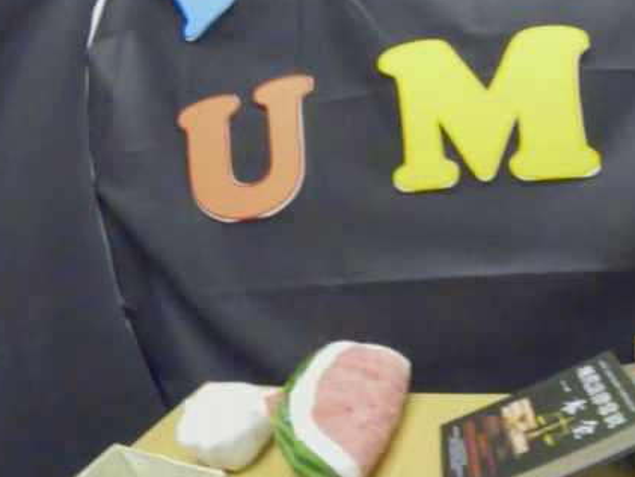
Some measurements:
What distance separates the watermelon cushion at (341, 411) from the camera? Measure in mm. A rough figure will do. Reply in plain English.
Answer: It's 580 millimetres away.
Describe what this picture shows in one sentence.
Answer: Colourful letters hang on a black cloth behind a table holding a watermelon-like soft object, a white lumpy item and a dark book with Chinese characters on its cover.
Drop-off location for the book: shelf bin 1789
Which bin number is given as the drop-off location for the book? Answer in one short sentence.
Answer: The book should go to shelf bin 1789.
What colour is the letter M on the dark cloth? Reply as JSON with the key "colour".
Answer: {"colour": "yellow"}
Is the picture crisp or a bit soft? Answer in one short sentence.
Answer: The picture is a bit soft and slightly blurry.
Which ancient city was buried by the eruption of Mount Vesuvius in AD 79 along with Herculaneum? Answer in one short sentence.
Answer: The city was Pompeii.
